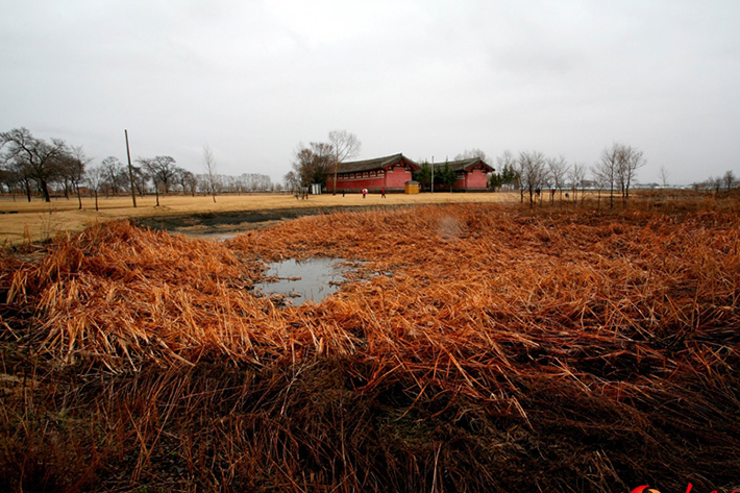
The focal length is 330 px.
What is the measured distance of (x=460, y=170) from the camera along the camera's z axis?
1890 inches

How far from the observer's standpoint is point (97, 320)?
11.9 feet

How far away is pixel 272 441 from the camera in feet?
6.33

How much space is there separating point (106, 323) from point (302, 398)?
2549mm

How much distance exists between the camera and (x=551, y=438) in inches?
72.9

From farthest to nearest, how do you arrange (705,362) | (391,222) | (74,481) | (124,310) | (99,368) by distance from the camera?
(391,222) > (124,310) > (99,368) > (705,362) > (74,481)

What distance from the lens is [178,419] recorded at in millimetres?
2126

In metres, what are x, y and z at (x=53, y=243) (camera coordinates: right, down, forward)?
(-5.52, -0.05, 6.07)

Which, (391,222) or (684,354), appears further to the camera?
(391,222)

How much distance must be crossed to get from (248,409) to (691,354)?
351cm

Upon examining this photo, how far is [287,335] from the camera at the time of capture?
3.44 metres

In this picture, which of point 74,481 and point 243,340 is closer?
point 74,481

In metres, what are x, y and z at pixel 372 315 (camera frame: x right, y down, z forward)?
(0.04, 0.78, 3.71)

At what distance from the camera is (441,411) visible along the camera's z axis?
2.17 m

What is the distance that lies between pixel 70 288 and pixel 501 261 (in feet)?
23.1

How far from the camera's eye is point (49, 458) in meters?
1.56

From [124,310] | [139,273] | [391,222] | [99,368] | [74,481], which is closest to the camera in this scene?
[74,481]

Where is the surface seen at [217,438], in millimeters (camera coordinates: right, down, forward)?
(-896, 1135, 1974)

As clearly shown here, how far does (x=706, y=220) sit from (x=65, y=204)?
40520 millimetres

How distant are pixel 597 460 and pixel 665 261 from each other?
16.5 feet

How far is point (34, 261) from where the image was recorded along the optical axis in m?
5.40

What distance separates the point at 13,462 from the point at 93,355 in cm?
189

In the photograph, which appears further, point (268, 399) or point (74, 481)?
point (268, 399)
